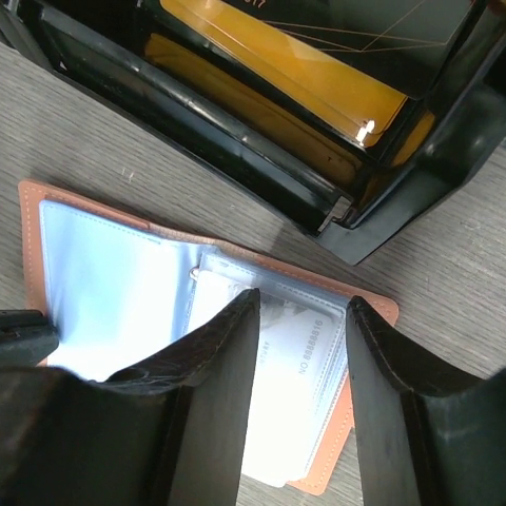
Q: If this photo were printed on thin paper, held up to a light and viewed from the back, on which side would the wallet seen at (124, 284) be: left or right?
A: right
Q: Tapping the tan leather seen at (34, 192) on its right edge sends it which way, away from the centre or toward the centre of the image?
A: away from the centre
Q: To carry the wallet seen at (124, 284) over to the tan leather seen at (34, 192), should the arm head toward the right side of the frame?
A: no
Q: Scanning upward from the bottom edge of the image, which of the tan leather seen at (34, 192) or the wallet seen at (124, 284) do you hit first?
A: the wallet
